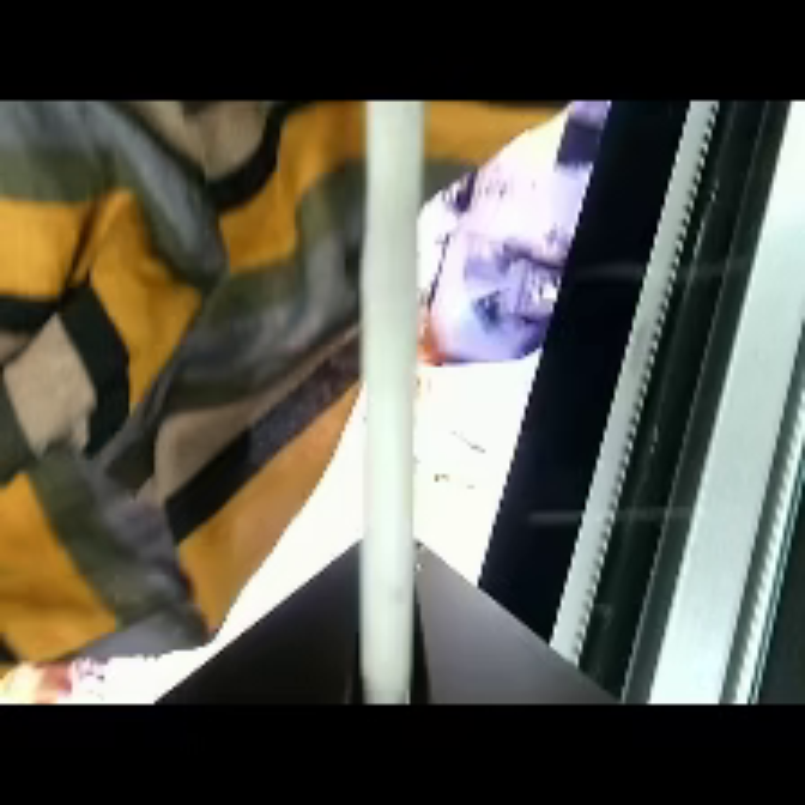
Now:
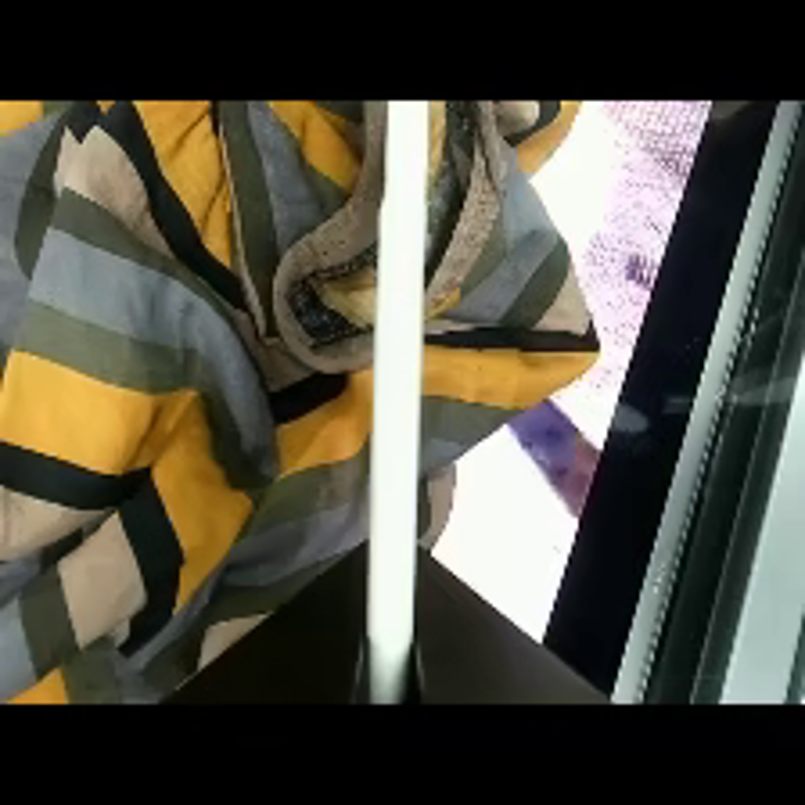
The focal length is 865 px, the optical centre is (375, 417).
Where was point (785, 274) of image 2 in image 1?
out of view
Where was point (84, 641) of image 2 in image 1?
[38, 445]
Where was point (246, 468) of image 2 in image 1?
[188, 263]
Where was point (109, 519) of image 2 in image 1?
[50, 323]
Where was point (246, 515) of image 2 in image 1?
[194, 307]
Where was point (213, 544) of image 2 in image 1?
[160, 339]
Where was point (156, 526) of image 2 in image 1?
[98, 326]
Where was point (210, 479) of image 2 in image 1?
[151, 276]
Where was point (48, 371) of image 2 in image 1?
out of view
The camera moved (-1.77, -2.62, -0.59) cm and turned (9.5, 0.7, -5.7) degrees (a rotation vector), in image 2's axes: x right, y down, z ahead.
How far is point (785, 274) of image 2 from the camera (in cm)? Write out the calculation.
Same point in image 1: out of view, so can't triangulate
Depth by eye ≈ 40.6 cm
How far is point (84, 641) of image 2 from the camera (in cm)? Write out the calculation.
Same point in image 1: (38, 445)
Lens distortion: small
Corrected for the turn = (38, 445) rotated by (-9.5, -0.7, 5.7) degrees = (12, 556)
Parallax in y = 556 − 641 = -85 px
Pixels from centre = 556 − 417 = 139 px
Depth = (focal length × move down − pixels from centre × move ahead) ÷ parallax = (865 × (-2.62) − 139 × (-0.59)) ÷ (-85) = (-2266.3 − (-82.01)) ÷ (-85) = -2184.29 ÷ (-85) = 25.7 cm
